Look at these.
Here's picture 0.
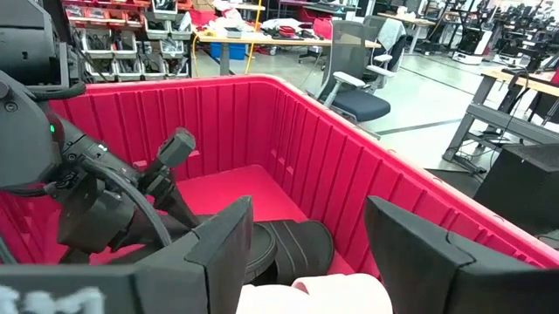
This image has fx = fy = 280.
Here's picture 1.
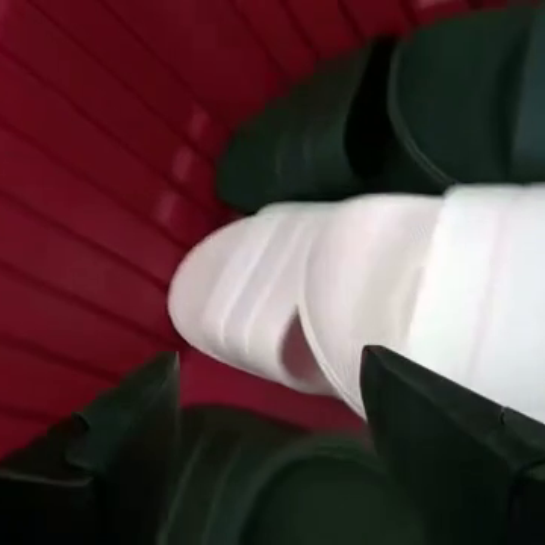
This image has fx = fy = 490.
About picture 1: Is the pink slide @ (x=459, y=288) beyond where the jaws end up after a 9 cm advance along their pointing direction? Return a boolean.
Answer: False
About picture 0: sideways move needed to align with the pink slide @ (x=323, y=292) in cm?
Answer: 4 cm right
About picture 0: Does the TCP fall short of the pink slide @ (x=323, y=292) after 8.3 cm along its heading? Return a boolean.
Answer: True
